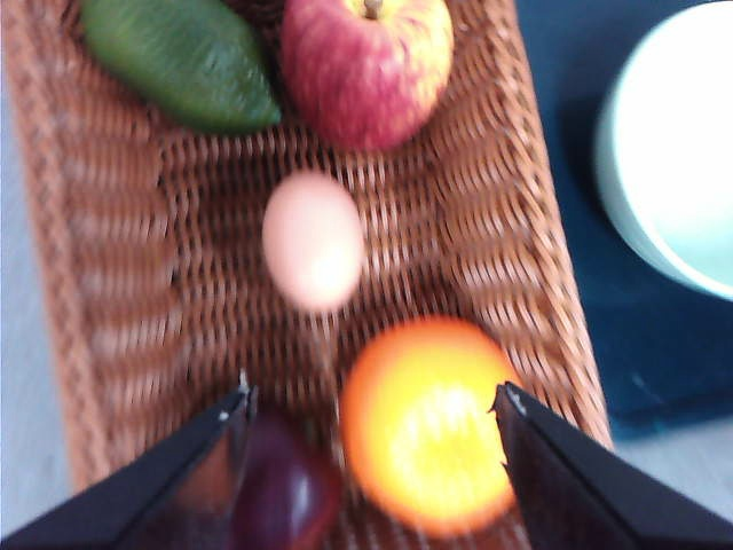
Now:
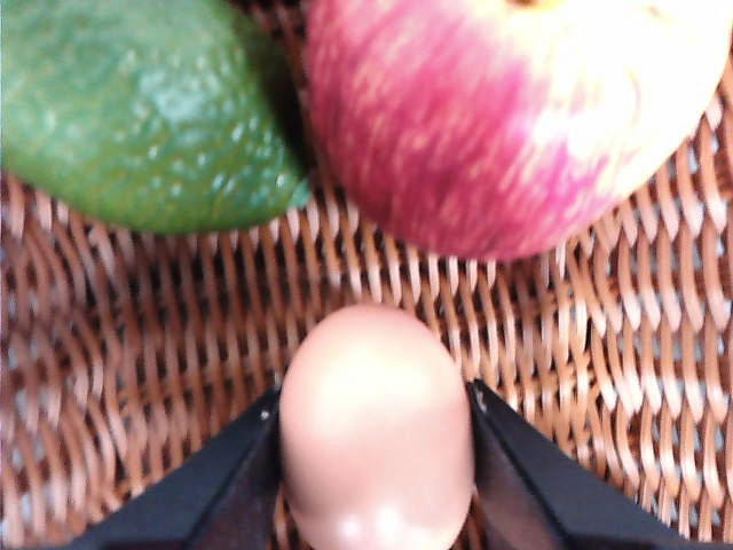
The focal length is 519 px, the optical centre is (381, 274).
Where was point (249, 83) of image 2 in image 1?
[255, 51]
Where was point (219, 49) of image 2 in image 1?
[243, 36]
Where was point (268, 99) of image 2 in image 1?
[263, 61]
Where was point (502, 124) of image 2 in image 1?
[355, 58]
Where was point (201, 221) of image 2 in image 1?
[230, 118]
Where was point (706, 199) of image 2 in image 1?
[476, 119]
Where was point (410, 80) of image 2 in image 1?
[321, 43]
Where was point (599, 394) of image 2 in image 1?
[446, 243]
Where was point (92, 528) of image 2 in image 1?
on the gripper
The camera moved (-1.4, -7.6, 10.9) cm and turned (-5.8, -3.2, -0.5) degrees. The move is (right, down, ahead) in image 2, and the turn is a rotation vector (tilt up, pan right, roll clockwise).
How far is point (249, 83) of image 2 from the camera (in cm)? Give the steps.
In image 1: (255, 51)
Lens distortion: small
Corrected for the turn = (255, 51) rotated by (5.8, 3.2, 0.5) degrees = (282, -12)
Disparity in y = -12 - 83 = -95 px
Pixels from centre = -12 - 274 = -286 px
Depth = (focal length * move down - pixels from centre * move ahead) / disparity = (519 * (-7.6) - (-286) * 10.9) / (-95) = (-3944.4 - (-3117.4)) / (-95) = -827 / (-95) = 8.7 cm
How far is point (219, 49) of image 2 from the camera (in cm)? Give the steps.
In image 1: (243, 36)
Lens distortion: small
Corrected for the turn = (243, 36) rotated by (5.8, 3.2, 0.5) degrees = (269, -28)
Disparity in y = -28 - 49 = -77 px
Pixels from centre = -28 - 274 = -302 px
Depth = (focal length * move down - pixels from centre * move ahead) / disparity = (519 * (-7.6) - (-302) * 10.9) / (-77) = (-3944.4 - (-3291.8)) / (-77) = -652.6 / (-77) = 8.5 cm
